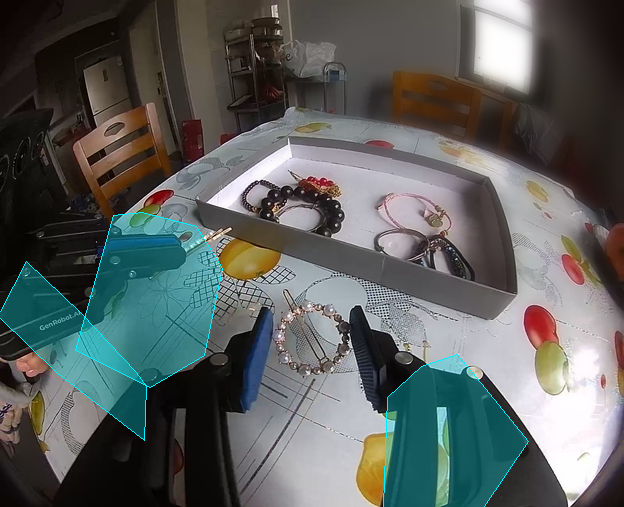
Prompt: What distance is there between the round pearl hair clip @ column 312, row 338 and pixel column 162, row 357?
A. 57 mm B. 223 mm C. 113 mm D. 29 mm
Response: C.

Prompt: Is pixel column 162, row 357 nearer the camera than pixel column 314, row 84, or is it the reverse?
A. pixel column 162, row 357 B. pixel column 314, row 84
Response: A.

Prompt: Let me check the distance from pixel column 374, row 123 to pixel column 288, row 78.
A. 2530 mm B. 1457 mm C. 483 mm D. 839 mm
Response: D.

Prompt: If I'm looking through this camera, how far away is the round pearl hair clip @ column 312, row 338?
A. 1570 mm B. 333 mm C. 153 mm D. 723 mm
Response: C.

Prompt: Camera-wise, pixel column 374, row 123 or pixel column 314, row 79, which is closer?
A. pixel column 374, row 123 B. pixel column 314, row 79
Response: A.

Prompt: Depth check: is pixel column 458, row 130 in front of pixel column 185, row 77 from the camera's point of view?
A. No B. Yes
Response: B.

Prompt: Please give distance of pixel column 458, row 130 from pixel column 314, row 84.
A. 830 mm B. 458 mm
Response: A.

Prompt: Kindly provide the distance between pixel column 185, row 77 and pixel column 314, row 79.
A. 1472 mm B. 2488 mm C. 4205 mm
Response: A.

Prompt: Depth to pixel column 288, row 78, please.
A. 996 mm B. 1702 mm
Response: A.

